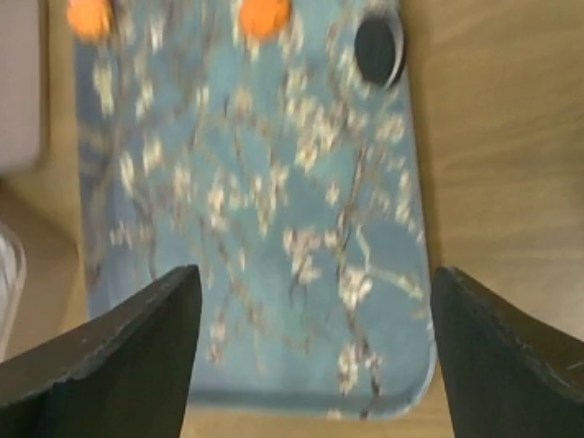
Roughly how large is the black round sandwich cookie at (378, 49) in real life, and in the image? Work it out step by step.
Physical size ≈ 4.3 cm
Endpoints: (378, 12), (378, 86)
Size in pixels = 86 - 12 = 74 px
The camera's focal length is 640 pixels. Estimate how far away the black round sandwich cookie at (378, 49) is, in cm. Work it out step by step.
Depth = focal length × physical size / size in pixels = 640 × 4.3 / 74 = 37.2 cm
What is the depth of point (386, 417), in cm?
37.9
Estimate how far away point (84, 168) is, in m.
0.55
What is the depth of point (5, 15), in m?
0.65
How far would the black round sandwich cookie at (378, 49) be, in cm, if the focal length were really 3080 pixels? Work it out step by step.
Depth = focal length × physical size / size in pixels = 3080 × 4.3 / 74 = 179.0 cm
